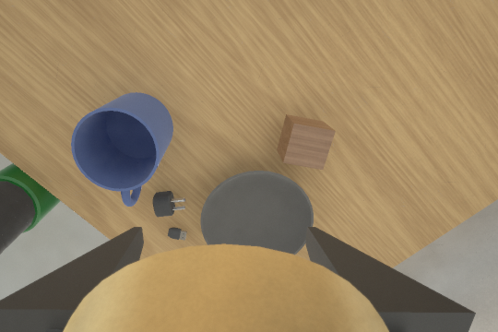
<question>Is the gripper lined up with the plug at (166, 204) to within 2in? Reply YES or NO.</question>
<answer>NO</answer>
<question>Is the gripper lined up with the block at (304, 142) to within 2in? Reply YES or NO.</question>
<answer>NO</answer>
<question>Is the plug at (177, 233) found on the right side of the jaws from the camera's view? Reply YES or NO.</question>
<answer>NO</answer>
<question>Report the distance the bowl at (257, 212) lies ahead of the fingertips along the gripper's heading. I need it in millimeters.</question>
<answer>Approximately 274mm.</answer>
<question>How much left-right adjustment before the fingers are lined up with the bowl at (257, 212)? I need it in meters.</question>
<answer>It comes to 0.050m right.</answer>
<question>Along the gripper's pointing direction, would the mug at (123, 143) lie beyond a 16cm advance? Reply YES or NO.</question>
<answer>YES</answer>
